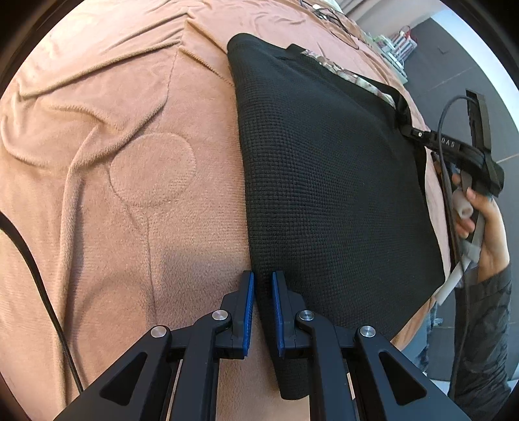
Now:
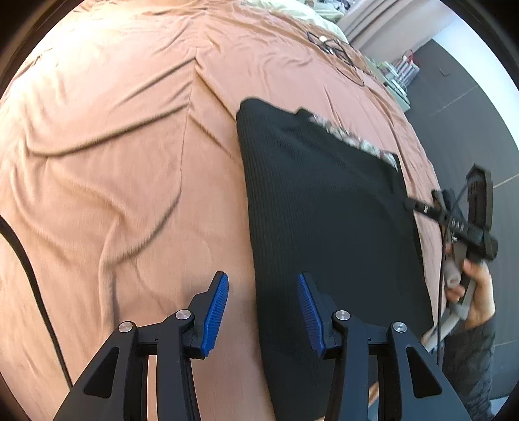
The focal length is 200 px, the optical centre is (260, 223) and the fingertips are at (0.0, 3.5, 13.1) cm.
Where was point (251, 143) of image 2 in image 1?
[241, 62]
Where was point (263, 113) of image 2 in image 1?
[254, 42]
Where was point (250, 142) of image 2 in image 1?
[241, 62]
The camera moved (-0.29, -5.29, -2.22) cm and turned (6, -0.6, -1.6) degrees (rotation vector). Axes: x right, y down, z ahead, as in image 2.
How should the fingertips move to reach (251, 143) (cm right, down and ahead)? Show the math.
In image 1: (241, 62)
Lens distortion: too large to triangulate
Depth ≈ 16.6 cm
Right of the camera ≈ -0.8 cm
Down from the camera ≈ -7.1 cm
Offset = (right, down, depth) − fingertips = (-0.8, -7.1, 16.6) − (0.0, 3.5, 13.1) = (-0.8, -10.6, 3.5) cm
Would the fingertips close on that exact spot? no
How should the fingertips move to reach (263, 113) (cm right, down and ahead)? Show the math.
In image 1: (254, 42)
Lens distortion: too large to triangulate
Depth ≈ 18.6 cm
Right of the camera ≈ 0.4 cm
Down from the camera ≈ -11.5 cm
Offset = (right, down, depth) − fingertips = (0.4, -11.5, 18.6) − (0.0, 3.5, 13.1) = (0.4, -15.0, 5.5) cm
Would the fingertips close on that exact spot? no
